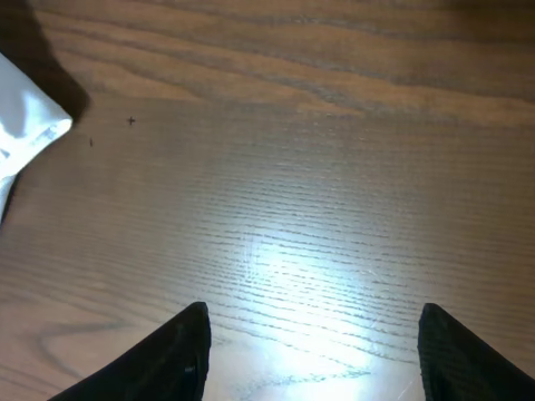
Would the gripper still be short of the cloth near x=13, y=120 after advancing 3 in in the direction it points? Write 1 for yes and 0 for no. 1
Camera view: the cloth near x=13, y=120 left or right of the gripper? Going by the photo, left.
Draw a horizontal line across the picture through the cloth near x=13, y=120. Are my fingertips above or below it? In the picture, the fingertips are below the cloth near x=13, y=120.
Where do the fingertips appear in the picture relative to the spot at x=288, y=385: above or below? In the picture, the fingertips are above the spot at x=288, y=385.
